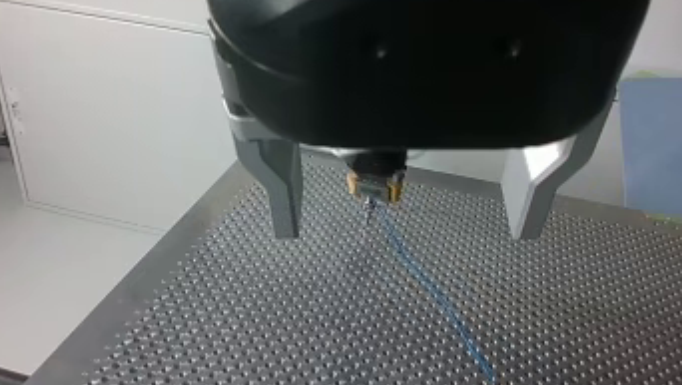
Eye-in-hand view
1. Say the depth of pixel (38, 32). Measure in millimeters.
1744 mm from the camera.
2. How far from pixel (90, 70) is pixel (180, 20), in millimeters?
Best guess: 338 mm.
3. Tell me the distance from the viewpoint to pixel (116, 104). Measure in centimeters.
Its depth is about 179.5 cm.
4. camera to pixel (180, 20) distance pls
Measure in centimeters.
About 162.2 cm from the camera.
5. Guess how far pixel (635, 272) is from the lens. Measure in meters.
Estimated at 0.861 m.
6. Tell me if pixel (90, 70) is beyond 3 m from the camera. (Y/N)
N
